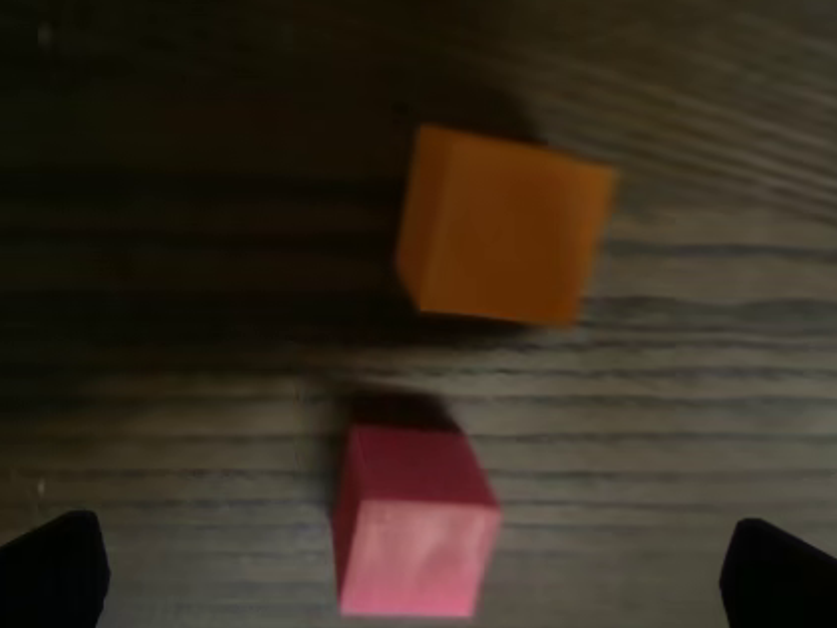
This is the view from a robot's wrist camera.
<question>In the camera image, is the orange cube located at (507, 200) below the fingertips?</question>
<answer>no</answer>
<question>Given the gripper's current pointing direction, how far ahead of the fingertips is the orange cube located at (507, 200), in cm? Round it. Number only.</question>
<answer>2</answer>
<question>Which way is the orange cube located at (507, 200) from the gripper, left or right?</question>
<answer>right</answer>
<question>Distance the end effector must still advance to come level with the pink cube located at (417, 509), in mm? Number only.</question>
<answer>15</answer>
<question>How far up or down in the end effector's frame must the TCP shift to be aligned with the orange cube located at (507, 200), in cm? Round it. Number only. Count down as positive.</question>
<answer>-5</answer>
